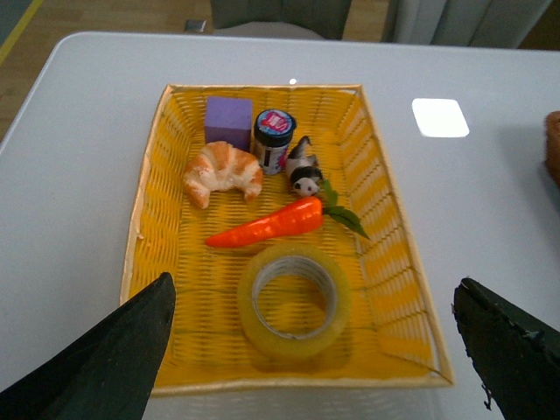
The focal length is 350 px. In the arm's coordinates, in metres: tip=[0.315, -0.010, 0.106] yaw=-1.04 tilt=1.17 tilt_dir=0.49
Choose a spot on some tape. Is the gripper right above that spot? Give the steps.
Tape: pixel (294, 300)
Going straight down, the gripper lands at: (257, 417)
Error right in the picture ~ 0.035 m
Error up in the picture ~ 0.111 m
Picture right, in the arm's axes = (cos(yaw), sin(yaw)) = (cos(-1.04), sin(-1.04)) = (0.506, -0.862)
Picture up, in the arm's axes = (-sin(yaw), cos(yaw)) = (0.862, 0.506)
Move = error right * picture right + error up * picture up = 0.035 * (0.506, -0.862) + 0.111 * (0.862, 0.506) = (0.113, 0.026) m
Goal = tip + move = (0.315, -0.010) + (0.113, 0.026) = (0.428, 0.016) m
Distance to move = sqrt(0.113**2 + 0.026**2) = 0.116 m
Lined up (within 0.02 m)? 0.116 >= 0.02, so no
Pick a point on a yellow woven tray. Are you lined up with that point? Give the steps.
Yellow woven tray: pixel (154, 220)
Going straight down, the gripper lands at: (257, 417)
Error right in the picture ~ -0.121 m
Error up in the picture ~ 0.175 m
Picture right, in the arm's axes = (cos(yaw), sin(yaw)) = (cos(-1.04), sin(-1.04)) = (0.506, -0.862)
Picture up, in the arm's axes = (-sin(yaw), cos(yaw)) = (0.862, 0.506)
Move = error right * picture right + error up * picture up = -0.121 * (0.506, -0.862) + 0.175 * (0.862, 0.506) = (0.090, 0.193) m
Goal = tip + move = (0.315, -0.010) + (0.090, 0.193) = (0.405, 0.183) m
Distance to move = sqrt(0.090**2 + 0.193**2) = 0.213 m
Lined up (within 0.02 m)? 0.213 >= 0.02, so no
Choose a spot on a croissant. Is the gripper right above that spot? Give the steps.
Croissant: pixel (223, 172)
Going straight down, the gripper lands at: (257, 417)
Error right in the picture ~ -0.055 m
Error up in the picture ~ 0.248 m
Picture right, in the arm's axes = (cos(yaw), sin(yaw)) = (cos(-1.04), sin(-1.04)) = (0.506, -0.862)
Picture up, in the arm's axes = (-sin(yaw), cos(yaw)) = (0.862, 0.506)
Move = error right * picture right + error up * picture up = -0.055 * (0.506, -0.862) + 0.248 * (0.862, 0.506) = (0.186, 0.173) m
Goal = tip + move = (0.315, -0.010) + (0.186, 0.173) = (0.501, 0.163) m
Distance to move = sqrt(0.186**2 + 0.173**2) = 0.254 m
Lined up (within 0.02 m)? 0.254 >= 0.02, so no
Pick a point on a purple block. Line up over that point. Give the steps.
Purple block: pixel (228, 122)
Going straight down, the gripper lands at: (257, 417)
Error right in the picture ~ -0.054 m
Error up in the picture ~ 0.303 m
Picture right, in the arm's axes = (cos(yaw), sin(yaw)) = (cos(-1.04), sin(-1.04)) = (0.506, -0.862)
Picture up, in the arm's axes = (-sin(yaw), cos(yaw)) = (0.862, 0.506)
Move = error right * picture right + error up * picture up = -0.054 * (0.506, -0.862) + 0.303 * (0.862, 0.506) = (0.234, 0.200) m
Goal = tip + move = (0.315, -0.010) + (0.234, 0.200) = (0.549, 0.190) m
Distance to move = sqrt(0.234**2 + 0.200**2) = 0.308 m
Lined up before the move (within 0.02 m)? 0.308 >= 0.02, so no
